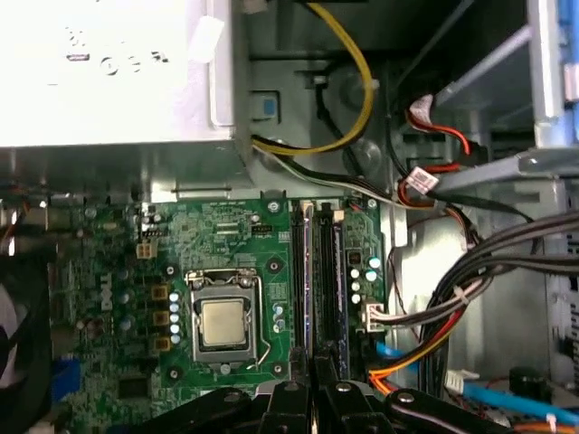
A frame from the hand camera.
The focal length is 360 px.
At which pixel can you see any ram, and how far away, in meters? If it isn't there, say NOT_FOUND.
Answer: 334,281, 0.254 m
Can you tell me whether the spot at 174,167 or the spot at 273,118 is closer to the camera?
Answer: spot at 174,167
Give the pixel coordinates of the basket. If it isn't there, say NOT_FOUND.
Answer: NOT_FOUND
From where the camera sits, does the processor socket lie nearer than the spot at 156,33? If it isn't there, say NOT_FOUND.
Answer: No
